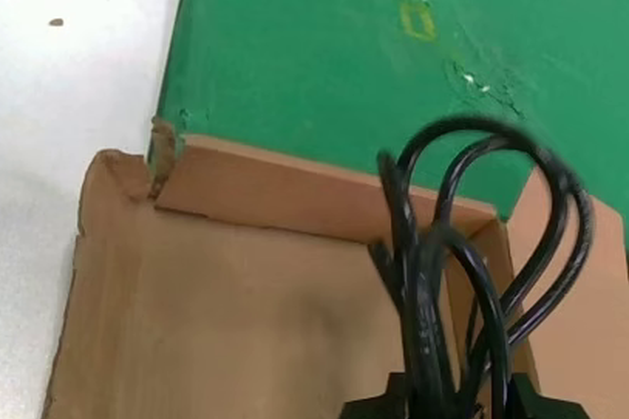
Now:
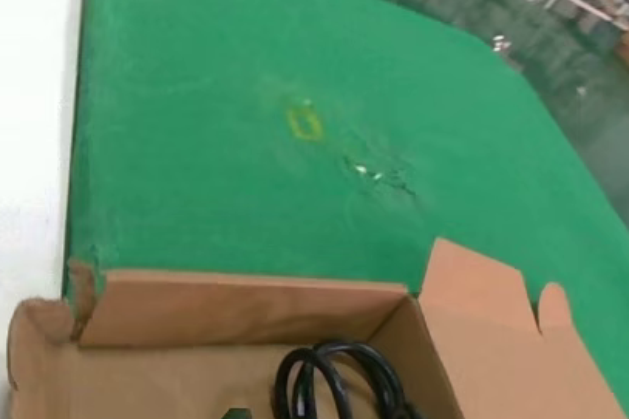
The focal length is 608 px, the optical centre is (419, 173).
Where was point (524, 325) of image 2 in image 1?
[615, 272]
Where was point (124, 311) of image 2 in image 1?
[201, 179]
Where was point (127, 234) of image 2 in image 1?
[219, 103]
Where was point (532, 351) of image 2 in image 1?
[618, 302]
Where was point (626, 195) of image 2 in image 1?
out of view
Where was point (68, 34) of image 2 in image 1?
out of view
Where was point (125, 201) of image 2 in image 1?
[223, 70]
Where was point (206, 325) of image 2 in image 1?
[282, 209]
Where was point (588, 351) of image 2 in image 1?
out of view
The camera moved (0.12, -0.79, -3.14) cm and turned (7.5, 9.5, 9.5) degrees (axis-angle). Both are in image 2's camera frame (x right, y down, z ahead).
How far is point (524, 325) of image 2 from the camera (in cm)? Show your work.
In image 1: (615, 272)
Lens distortion: small
Corrected for the turn = (615, 272) rotated by (-7.5, -9.5, -9.5) degrees = (532, 324)
Shift in x = 532 - 524 = 8 px, too small to triangulate
Depth ≈ 47.9 cm
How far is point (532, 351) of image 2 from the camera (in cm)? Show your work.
In image 1: (618, 302)
Lens distortion: small
Corrected for the turn = (618, 302) rotated by (-7.5, -9.5, -9.5) degrees = (541, 354)
Shift in x = 541 - 532 = 9 px, too small to triangulate
Depth ≈ 46.9 cm
